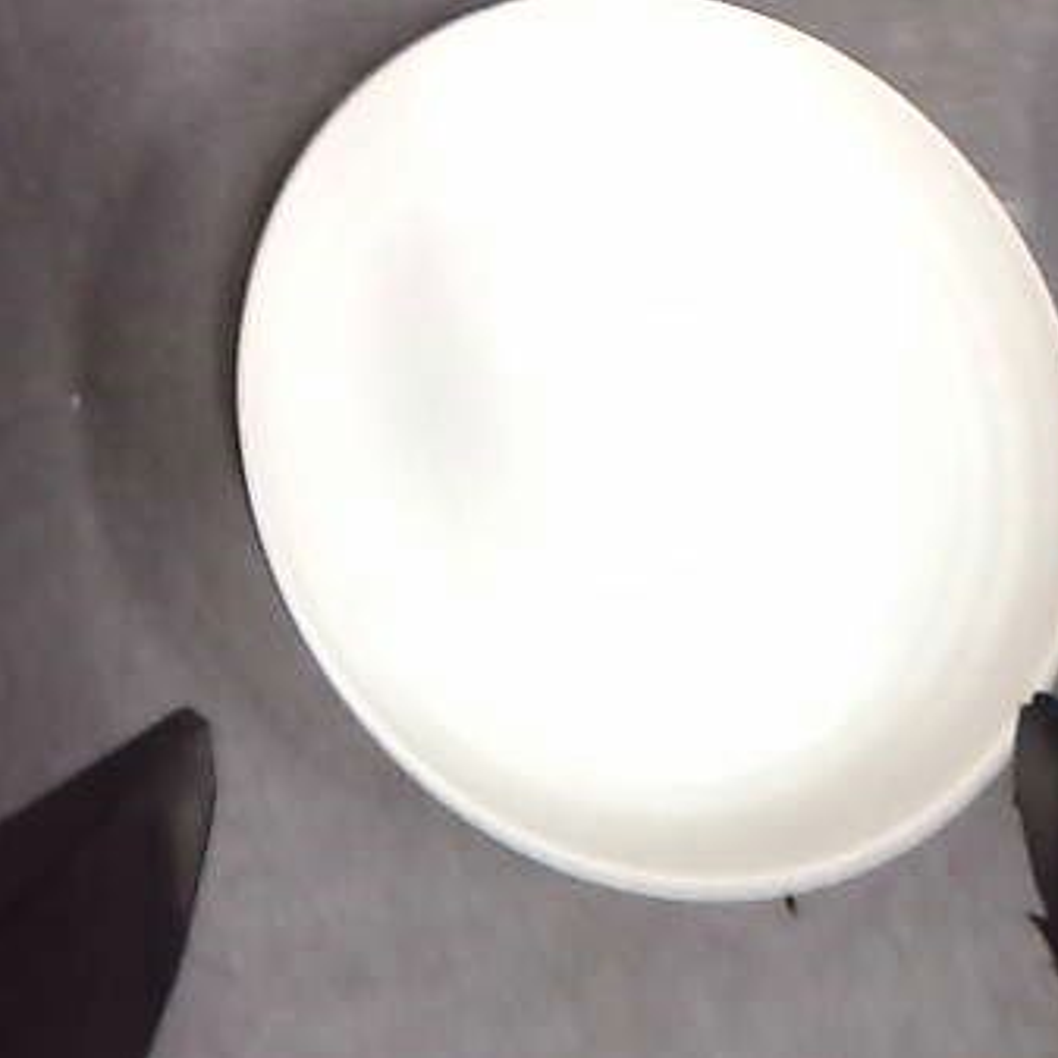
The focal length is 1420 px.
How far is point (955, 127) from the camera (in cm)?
39.1
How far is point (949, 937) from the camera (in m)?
0.33
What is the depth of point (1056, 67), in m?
0.41
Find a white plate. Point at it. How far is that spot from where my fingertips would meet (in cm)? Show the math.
Where the fingertips would meet: pixel (631, 743), depth ~ 12.3 cm
White plate: pixel (663, 422), depth ~ 33.3 cm
Forward = object depth - fingertip depth = 33.3 - 12.3 = 21.0 cm
Right of the fingertips ~ 0.9 cm
Down from the fingertips ~ -2.5 cm
Distance = sqrt(forward**2 + right**2 + down**2) = sqrt(21.0**2 + 0.9**2 + (-2.5)**2) = 21.2 cm
